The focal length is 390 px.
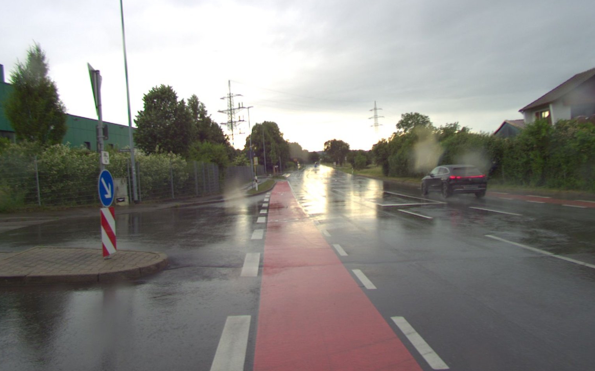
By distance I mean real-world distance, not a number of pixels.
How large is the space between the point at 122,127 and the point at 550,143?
45.4 meters

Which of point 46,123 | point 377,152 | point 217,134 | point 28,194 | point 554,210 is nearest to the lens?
point 28,194

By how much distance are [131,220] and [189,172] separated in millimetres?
5798

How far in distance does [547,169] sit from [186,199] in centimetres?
1954

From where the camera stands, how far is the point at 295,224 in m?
11.4

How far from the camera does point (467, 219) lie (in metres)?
17.3

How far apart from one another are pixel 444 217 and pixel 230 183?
27.0 m

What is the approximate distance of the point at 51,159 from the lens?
16.4 m

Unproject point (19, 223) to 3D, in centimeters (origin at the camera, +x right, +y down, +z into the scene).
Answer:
(-957, 128, 1304)

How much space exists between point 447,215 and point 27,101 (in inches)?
743

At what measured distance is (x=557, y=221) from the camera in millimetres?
20448

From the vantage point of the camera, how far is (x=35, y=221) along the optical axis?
44.3ft

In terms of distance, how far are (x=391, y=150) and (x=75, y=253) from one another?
3570 cm

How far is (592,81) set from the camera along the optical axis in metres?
30.0

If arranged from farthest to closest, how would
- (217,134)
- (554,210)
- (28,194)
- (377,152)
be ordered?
(377,152), (217,134), (554,210), (28,194)

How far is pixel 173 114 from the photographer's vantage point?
26.0m

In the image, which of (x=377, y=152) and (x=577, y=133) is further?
(x=377, y=152)

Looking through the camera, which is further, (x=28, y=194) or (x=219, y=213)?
(x=219, y=213)

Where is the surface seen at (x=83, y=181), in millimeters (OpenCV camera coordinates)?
(-9674, -152, 17186)

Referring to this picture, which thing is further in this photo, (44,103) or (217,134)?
(217,134)

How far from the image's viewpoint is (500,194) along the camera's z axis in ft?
56.6

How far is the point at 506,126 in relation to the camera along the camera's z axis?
134ft

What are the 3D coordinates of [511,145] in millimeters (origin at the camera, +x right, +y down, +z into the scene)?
(12927, -2379, 24317)
